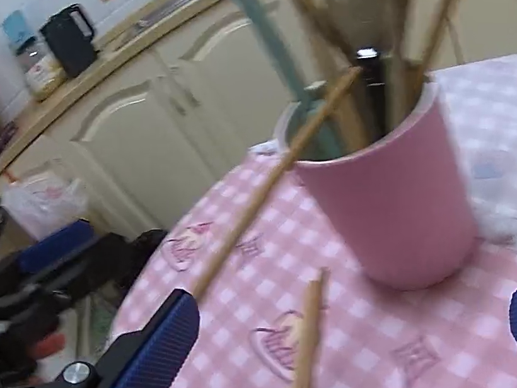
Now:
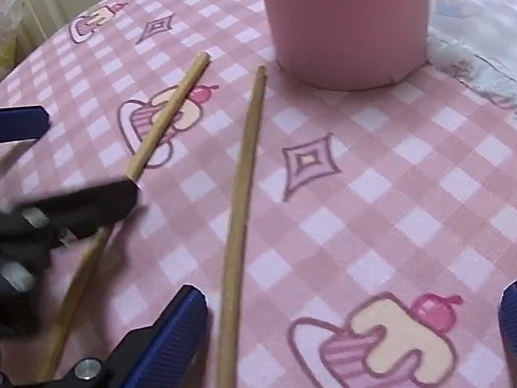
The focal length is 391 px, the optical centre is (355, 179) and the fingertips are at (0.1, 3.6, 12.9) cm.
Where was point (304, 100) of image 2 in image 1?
[395, 305]
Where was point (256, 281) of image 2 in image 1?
out of view
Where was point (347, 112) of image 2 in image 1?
[431, 309]
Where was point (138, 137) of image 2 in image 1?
[279, 361]
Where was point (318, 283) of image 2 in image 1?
out of view
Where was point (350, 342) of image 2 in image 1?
out of view
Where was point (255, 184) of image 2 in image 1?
[382, 385]
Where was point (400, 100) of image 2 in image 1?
[468, 285]
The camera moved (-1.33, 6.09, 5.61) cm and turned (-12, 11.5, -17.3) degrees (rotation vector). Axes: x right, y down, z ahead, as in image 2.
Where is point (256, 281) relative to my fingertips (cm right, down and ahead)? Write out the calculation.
Match in image 1: out of view, so can't triangulate
Estimated depth ≈ 12.5 cm
Right of the camera ≈ -3.3 cm
Down from the camera ≈ 3.4 cm
Offset = (right, down, depth) − fingertips = (-3.3, 3.4, 12.5) − (0.1, 3.6, 12.9) = (-3.4, -0.2, -0.4) cm
Between the fingers? maybe
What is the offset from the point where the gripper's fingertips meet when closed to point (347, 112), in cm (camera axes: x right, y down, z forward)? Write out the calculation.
Match in image 1: (431, 309)
Lens distortion: too large to triangulate
Estimated depth ≈ 16.9 cm
Right of the camera = (x − centre x) × depth ÷ focal length = (347 − 355) × 16.9 ÷ 391 = -0.3 cm
Down from the camera = (y − centre y) × depth ÷ focal length = (112 − 179) × 16.9 ÷ 391 = -2.9 cm
Offset = (right, down, depth) − fingertips = (-0.3, -2.9, 16.9) − (0.1, 3.6, 12.9) = (-0.4, -6.5, 4.0) cm
Between the fingers? no
